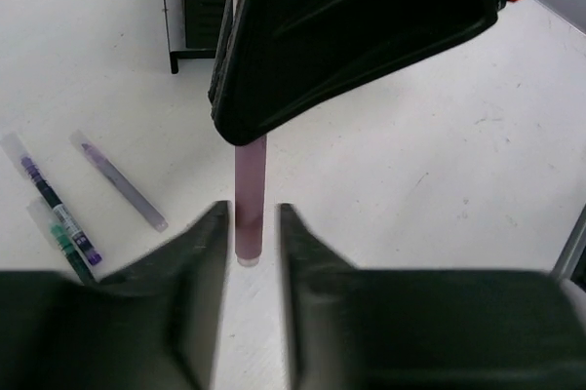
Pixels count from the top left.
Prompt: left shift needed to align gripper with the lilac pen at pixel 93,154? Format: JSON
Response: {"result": true}

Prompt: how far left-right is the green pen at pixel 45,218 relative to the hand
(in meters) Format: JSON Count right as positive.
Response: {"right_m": -0.180}

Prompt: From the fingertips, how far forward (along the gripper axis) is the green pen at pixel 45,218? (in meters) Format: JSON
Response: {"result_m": 0.085}

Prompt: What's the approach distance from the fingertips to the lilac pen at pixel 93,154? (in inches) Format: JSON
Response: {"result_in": 5.7}

